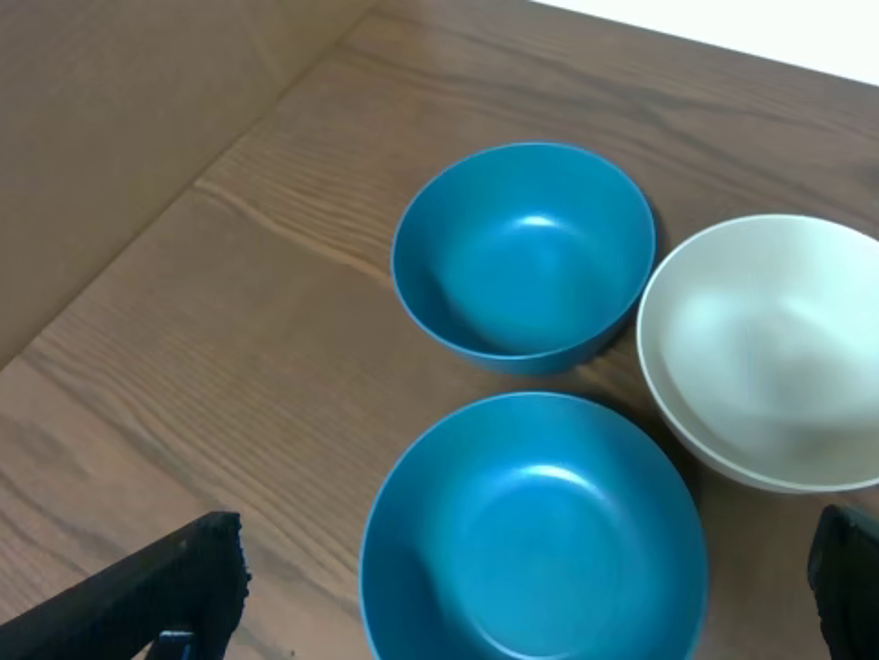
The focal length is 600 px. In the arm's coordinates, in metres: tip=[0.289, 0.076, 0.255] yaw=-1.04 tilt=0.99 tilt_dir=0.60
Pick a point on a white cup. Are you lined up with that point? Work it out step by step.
White cup: pixel (801, 341)
Where the gripper would land if it went straight down: (558, 636)
Error right in the picture ≈ 0.164 m
Error up in the picture ≈ 0.173 m
Picture right, in the arm's axes = (cos(yaw), sin(yaw)) = (cos(-1.04), sin(-1.04)) = (0.506, -0.862)
Picture up, in the arm's axes = (-sin(yaw), cos(yaw)) = (0.862, 0.506)
Move = error right × picture right + error up × picture up = 0.164 × (0.506, -0.862) + 0.173 × (0.862, 0.506) = (0.232, -0.054) m
Goal = tip + move = (0.289, 0.076) + (0.232, -0.054) = (0.521, 0.022) m
Distance to move = √(0.232² + (-0.054)²) = 0.238 m
Lined up (within 0.02 m)? 0.238 ≥ 0.02, so no
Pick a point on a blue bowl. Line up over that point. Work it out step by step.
Blue bowl: pixel (533, 550)
Where the gripper would land if it went straight down: (558, 636)
Error right in the picture ≈ -0.013 m
Error up in the picture ≈ 0.045 m
Picture right, in the arm's axes = (cos(yaw), sin(yaw)) = (cos(-1.04), sin(-1.04)) = (0.506, -0.862)
Picture up, in the arm's axes = (-sin(yaw), cos(yaw)) = (0.862, 0.506)
Move = error right × picture right + error up × picture up = -0.013 × (0.506, -0.862) + 0.045 × (0.862, 0.506) = (0.032, 0.034) m
Goal = tip + move = (0.289, 0.076) + (0.032, 0.034) = (0.321, 0.110) m
Distance to move = √(0.032² + 0.034²) = 0.047 m
Lined up before the move (within 0.02 m)? 0.047 ≥ 0.02, so no
